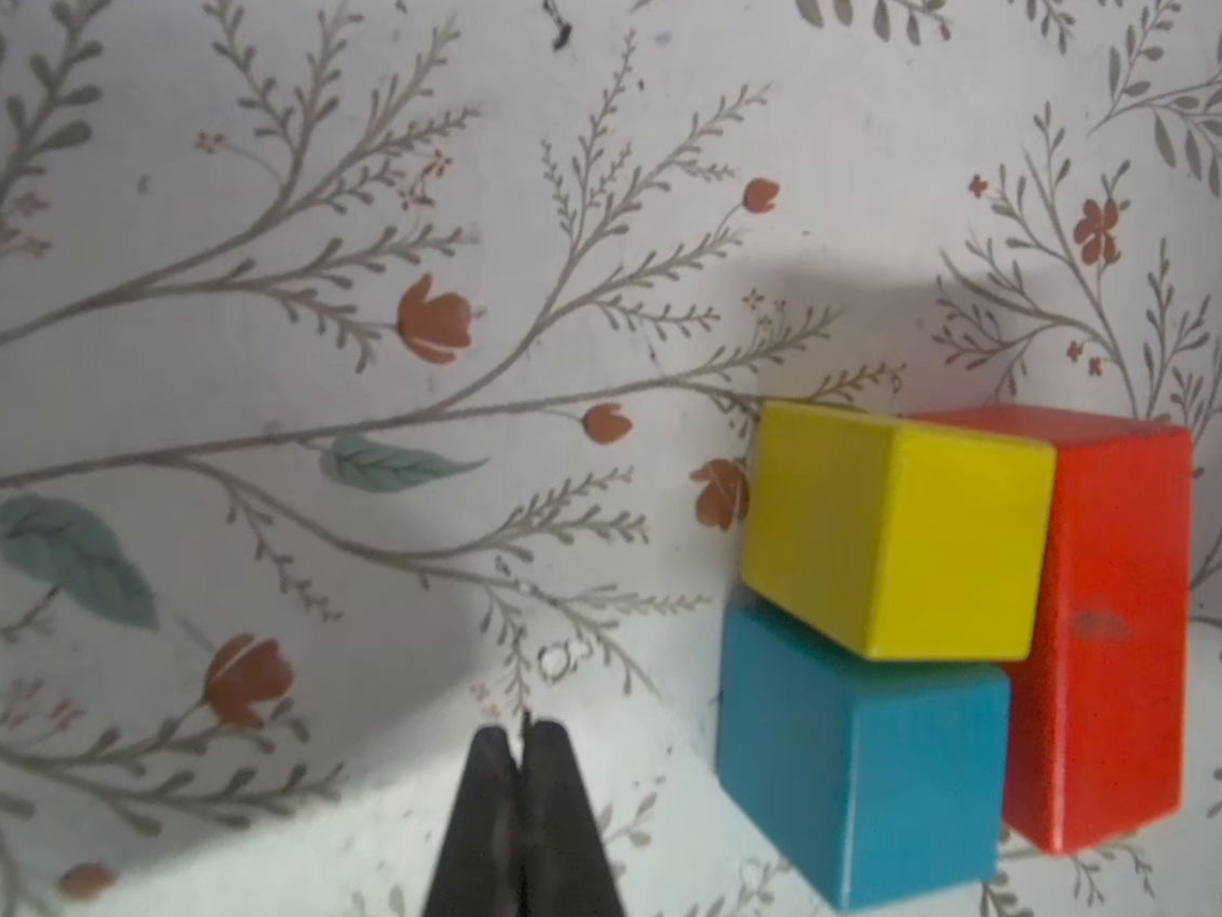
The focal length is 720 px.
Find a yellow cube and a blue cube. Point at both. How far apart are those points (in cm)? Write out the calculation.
Yellow cube: pixel (898, 513), depth ≈ 9.6 cm
Blue cube: pixel (861, 751), depth ≈ 9.7 cm
Difference across the image ≈ 3.1 cm
Depth difference = 9.7 - 9.6 = 0.1 cm
Total distance = √(difference across the image² + depth difference²) = √(3.1² + 0.1²) = 3.1 cm
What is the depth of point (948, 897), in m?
0.14
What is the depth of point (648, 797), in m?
0.12
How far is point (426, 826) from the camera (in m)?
0.11
